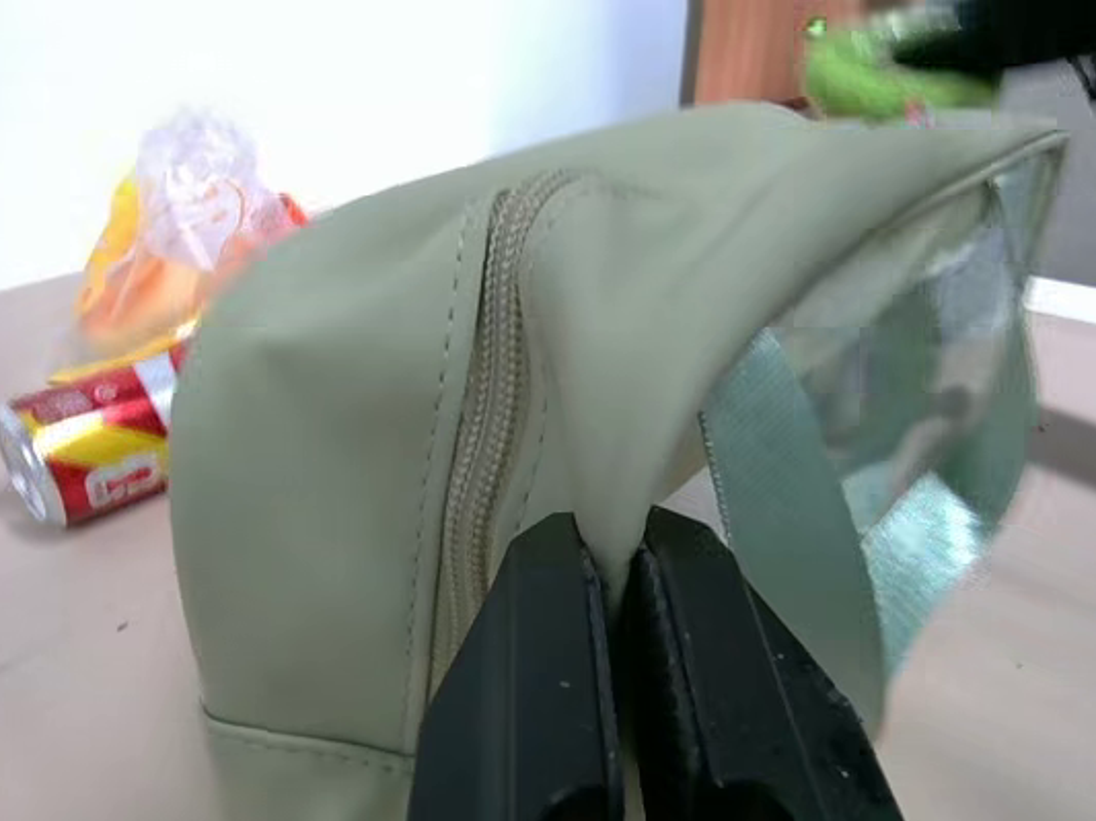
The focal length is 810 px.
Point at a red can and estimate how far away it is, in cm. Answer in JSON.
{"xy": [85, 441], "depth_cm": 31.4}
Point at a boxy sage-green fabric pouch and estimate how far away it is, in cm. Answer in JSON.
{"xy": [761, 295], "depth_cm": 9.9}
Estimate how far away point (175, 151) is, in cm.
36.5
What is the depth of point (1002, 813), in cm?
22.5
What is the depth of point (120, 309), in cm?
38.9
